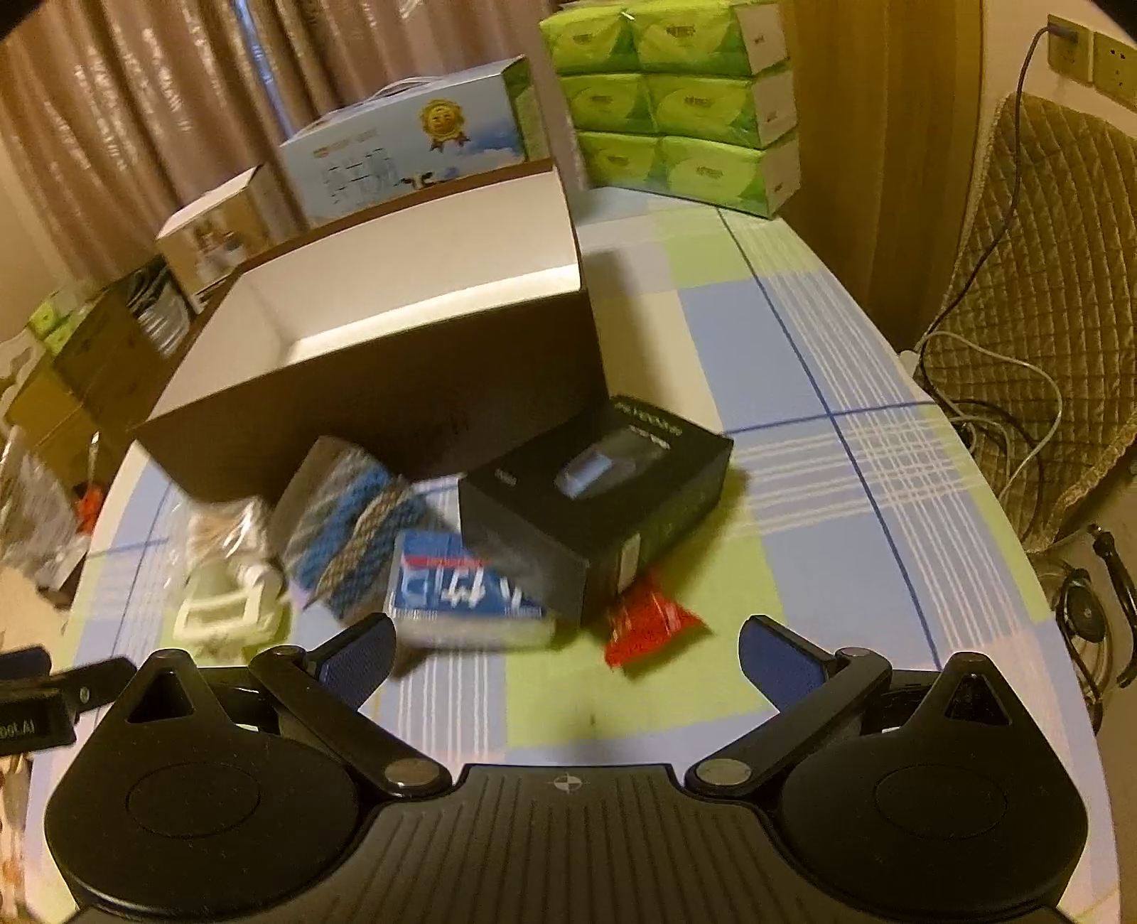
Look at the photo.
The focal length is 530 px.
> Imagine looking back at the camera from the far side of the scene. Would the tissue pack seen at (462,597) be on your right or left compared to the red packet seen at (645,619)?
Right
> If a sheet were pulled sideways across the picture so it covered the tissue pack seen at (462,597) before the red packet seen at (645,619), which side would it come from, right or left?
Left
